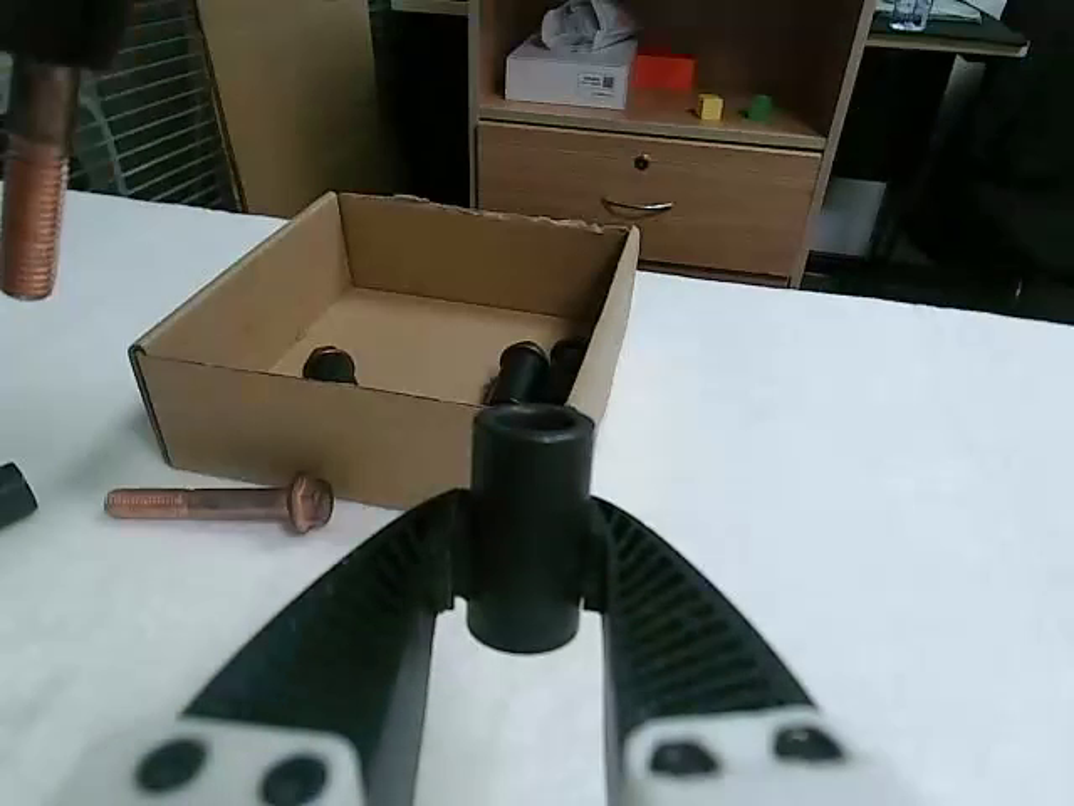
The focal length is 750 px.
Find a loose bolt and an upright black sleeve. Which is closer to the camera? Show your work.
Loose bolt: at (218, 501), depth ≈ 25.0 cm
Upright black sleeve: at (529, 504), depth ≈ 11.6 cm
Compare the depths: 11.6 < 25.0
Closer to the camera: upright black sleeve
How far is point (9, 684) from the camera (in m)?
0.205
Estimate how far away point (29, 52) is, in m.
0.120
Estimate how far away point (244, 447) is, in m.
0.263
